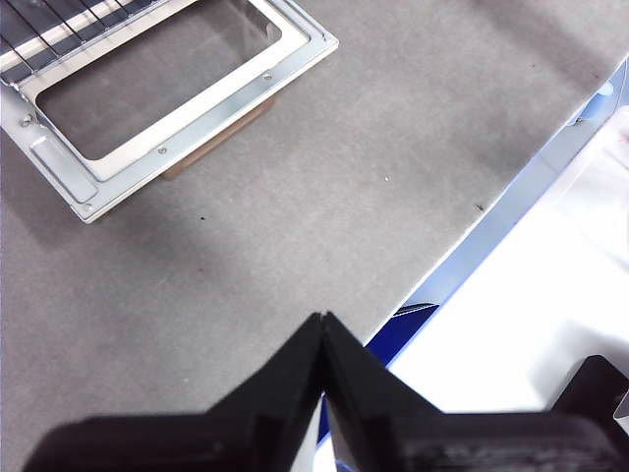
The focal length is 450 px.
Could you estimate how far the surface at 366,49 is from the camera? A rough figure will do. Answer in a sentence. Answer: The depth of the surface at 366,49 is 0.50 m.
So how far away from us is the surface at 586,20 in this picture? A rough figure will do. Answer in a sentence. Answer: The camera sees the surface at 586,20 at a depth of 0.56 m.
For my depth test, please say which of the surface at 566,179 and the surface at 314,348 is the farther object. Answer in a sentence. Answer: Of the surface at 566,179 and the surface at 314,348, the one with the larger depth is the surface at 566,179.
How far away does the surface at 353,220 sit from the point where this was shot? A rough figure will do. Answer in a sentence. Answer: The distance from the camera to the surface at 353,220 is 0.43 m.
